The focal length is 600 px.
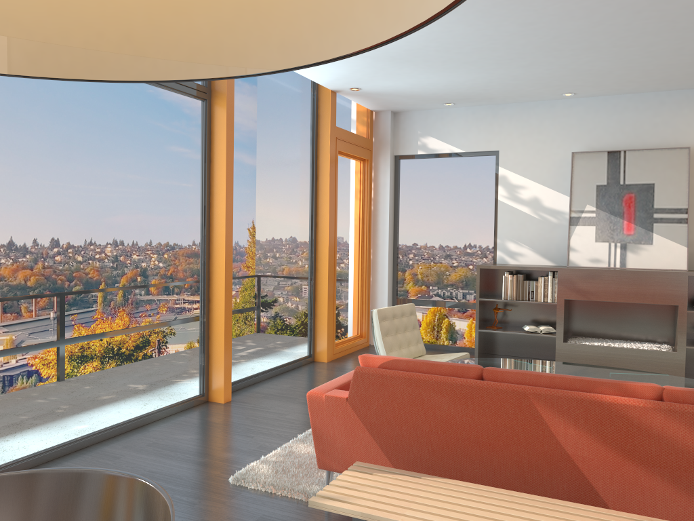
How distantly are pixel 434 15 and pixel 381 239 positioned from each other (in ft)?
25.3

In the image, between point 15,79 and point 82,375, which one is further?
point 82,375

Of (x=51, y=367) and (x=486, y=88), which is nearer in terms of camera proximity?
(x=51, y=367)

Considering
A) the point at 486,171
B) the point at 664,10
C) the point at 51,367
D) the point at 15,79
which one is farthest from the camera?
the point at 486,171

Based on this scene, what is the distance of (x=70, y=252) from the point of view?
3.99m

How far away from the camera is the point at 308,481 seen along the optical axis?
3.53 metres

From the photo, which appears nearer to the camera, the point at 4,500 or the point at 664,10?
the point at 4,500

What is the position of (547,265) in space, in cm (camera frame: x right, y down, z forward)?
(238, 12, 710)

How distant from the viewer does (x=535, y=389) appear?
8.85 ft

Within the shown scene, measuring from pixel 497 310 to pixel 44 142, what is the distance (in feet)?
16.9

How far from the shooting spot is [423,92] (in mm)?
6957

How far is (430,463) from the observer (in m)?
2.99

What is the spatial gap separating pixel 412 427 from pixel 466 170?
5.31 metres

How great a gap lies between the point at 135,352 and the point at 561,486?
3161mm

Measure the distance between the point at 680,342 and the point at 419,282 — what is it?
317 centimetres

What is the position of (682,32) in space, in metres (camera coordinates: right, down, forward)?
(2.70, -1.79, 4.84)

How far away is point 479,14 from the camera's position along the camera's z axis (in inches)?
178

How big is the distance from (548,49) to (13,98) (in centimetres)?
423

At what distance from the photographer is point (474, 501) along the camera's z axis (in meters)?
2.56

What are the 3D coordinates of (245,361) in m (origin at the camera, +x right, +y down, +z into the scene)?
(-0.99, 1.03, 5.84)

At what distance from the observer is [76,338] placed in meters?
4.05

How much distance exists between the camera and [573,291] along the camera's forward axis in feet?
21.4

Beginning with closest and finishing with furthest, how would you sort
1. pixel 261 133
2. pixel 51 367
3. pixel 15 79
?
pixel 15 79 < pixel 51 367 < pixel 261 133
